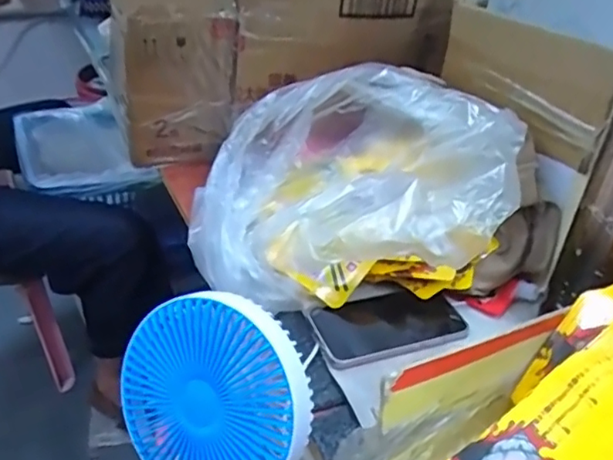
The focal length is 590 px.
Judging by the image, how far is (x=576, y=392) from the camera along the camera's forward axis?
1.492ft

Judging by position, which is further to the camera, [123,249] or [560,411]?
[123,249]

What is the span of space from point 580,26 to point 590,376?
0.381 metres

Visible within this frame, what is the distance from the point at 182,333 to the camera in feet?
1.593

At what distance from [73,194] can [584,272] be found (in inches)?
34.40

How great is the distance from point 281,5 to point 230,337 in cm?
54.0

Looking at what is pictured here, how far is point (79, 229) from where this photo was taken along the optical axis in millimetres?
1056

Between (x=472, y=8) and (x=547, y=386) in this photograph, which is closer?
(x=547, y=386)

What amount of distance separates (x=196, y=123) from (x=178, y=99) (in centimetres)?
4.2

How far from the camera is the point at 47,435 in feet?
4.125

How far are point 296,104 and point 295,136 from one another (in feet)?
0.137

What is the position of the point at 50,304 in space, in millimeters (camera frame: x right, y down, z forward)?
(-551, 161, 1279)

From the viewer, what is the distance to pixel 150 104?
0.875 metres

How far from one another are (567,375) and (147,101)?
0.667 metres

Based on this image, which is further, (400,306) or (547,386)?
(400,306)

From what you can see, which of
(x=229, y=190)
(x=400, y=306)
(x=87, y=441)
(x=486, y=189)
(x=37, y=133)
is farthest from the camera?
(x=37, y=133)

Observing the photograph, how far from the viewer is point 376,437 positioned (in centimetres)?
45.2

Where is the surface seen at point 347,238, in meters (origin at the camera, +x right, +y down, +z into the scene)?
(0.037, 0.007, 0.541)

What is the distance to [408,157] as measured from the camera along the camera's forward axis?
60.9 centimetres

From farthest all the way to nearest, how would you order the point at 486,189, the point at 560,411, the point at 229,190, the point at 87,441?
1. the point at 87,441
2. the point at 229,190
3. the point at 486,189
4. the point at 560,411

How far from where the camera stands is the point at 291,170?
65.9 cm

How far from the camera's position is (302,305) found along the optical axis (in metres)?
0.614

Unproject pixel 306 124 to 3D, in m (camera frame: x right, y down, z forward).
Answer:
(0.000, -0.112, 0.630)
